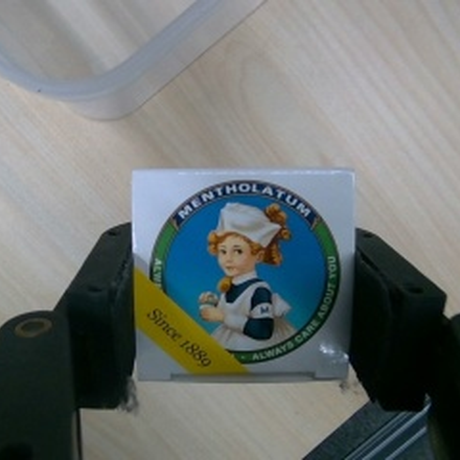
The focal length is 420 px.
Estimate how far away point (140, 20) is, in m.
0.228
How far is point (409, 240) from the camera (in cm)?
26.1
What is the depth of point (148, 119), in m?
0.235
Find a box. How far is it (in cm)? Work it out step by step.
Location: (244, 230)
Edge pixels: (243, 171), (243, 380)
Apparent size = 380 − 171 = 209 px
Physical size ≈ 4.3 cm
Distance = focal length × physical size / apparent size = 420 × 4.3 / 209 = 8.6 cm
